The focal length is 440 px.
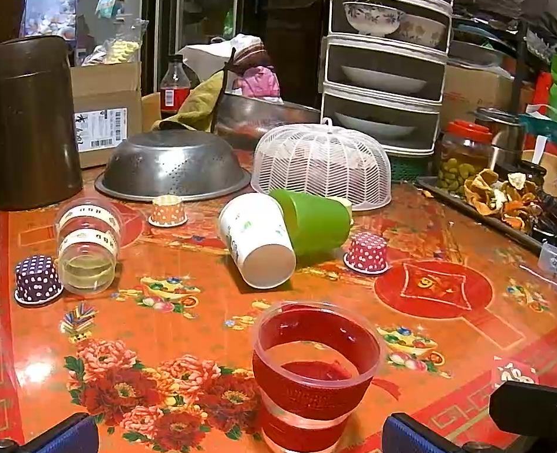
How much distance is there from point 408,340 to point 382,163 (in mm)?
349

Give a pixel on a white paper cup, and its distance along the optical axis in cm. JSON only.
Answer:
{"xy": [257, 240], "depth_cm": 39.7}

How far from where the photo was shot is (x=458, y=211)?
718 millimetres

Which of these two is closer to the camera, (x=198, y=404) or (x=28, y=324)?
(x=198, y=404)

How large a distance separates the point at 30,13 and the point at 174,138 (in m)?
0.669

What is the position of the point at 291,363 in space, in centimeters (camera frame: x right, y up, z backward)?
(0.8, -8.1, -25.3)

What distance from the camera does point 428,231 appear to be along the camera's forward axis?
614 mm

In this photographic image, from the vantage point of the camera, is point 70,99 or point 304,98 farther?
point 304,98

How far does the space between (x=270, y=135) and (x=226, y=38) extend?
0.849 meters

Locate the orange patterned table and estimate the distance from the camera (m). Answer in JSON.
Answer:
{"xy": [446, 229], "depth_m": 0.632}

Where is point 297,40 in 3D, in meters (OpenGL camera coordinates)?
(0.082, 0.693, -1.528)

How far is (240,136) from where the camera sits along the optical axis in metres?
0.917

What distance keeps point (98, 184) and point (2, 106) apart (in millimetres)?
213

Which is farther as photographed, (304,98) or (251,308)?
(304,98)

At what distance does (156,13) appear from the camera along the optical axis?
1208 millimetres

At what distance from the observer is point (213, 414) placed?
0.270m

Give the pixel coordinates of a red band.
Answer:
(308, 400)

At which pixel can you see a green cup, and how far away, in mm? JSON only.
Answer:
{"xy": [313, 220], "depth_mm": 453}

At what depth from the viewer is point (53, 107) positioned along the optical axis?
1.893ft

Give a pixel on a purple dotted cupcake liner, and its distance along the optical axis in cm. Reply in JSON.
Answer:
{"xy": [38, 280], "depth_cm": 35.6}

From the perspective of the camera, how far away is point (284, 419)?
225 millimetres

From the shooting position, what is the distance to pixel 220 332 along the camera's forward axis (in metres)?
0.354
